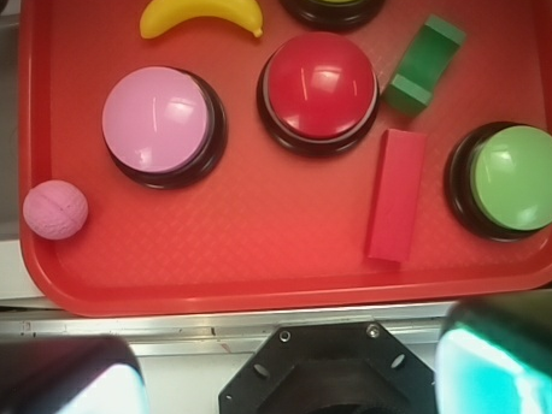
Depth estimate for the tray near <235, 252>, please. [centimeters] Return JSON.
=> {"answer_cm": 29.1}
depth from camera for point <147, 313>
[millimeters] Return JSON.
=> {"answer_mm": 282}
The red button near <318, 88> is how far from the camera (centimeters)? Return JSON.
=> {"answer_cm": 25.9}
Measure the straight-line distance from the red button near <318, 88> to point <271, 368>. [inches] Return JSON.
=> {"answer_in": 7.4}
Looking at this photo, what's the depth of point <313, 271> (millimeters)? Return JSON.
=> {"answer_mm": 288}
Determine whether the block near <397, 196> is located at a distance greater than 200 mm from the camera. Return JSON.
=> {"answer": true}
